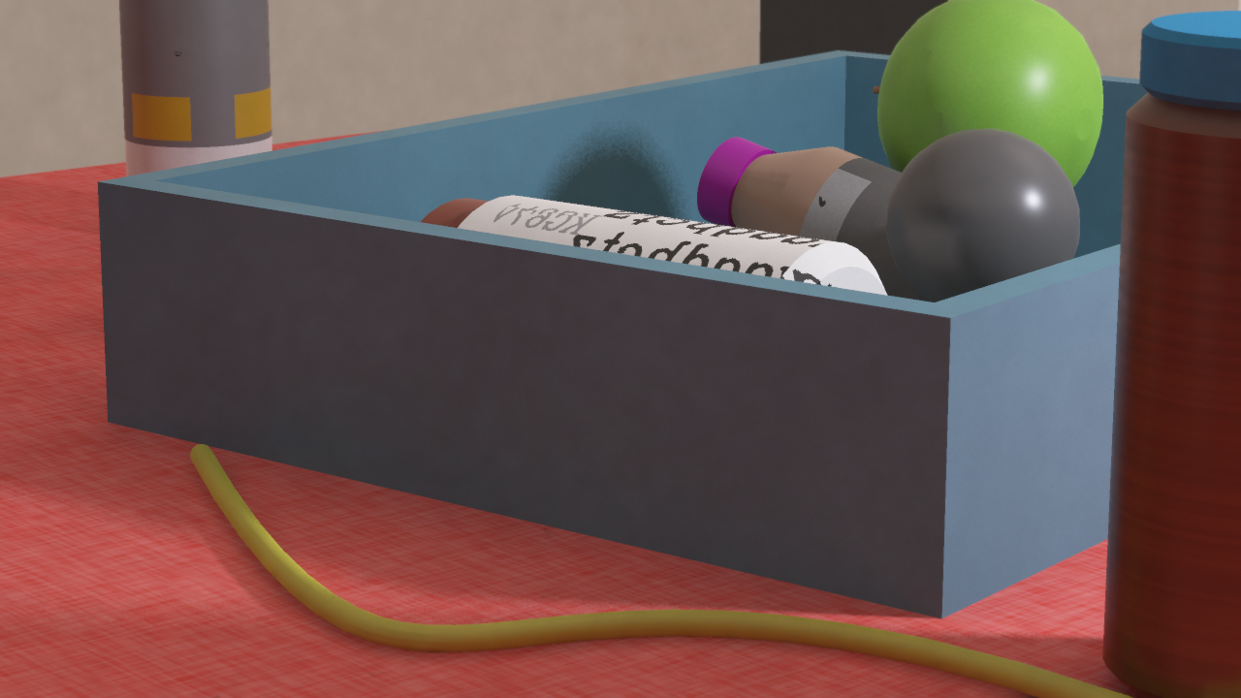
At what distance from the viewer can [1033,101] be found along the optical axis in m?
0.88

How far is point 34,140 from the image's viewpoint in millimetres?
4477

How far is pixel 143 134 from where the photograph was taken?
44.32 inches

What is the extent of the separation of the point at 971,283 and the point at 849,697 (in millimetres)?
209

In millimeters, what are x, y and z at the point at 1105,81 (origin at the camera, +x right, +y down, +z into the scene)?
(184, -101, 1059)

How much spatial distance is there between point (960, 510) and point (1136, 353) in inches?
3.53

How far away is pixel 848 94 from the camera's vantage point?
1.13 meters

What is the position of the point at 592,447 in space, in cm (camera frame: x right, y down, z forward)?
(-0.7, 2.6, 73.7)

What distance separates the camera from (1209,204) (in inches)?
22.80

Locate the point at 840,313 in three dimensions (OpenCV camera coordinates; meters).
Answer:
(0.054, -0.009, 0.680)

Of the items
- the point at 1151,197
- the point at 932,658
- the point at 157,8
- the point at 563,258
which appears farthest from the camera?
the point at 157,8

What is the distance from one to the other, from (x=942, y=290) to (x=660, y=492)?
130 millimetres

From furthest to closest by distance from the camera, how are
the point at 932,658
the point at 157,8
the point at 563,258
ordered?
the point at 157,8 > the point at 563,258 > the point at 932,658

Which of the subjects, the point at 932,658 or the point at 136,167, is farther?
the point at 136,167

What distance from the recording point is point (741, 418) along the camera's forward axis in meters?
0.70

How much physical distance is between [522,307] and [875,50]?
9.355 feet

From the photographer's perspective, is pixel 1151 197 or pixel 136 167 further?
pixel 136 167

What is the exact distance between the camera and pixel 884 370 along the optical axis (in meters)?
0.68

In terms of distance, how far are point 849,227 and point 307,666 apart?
0.965ft

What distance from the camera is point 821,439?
690 millimetres

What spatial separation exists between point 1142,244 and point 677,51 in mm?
4762

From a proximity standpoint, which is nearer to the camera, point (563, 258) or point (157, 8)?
point (563, 258)

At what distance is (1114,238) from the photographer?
1.07 metres
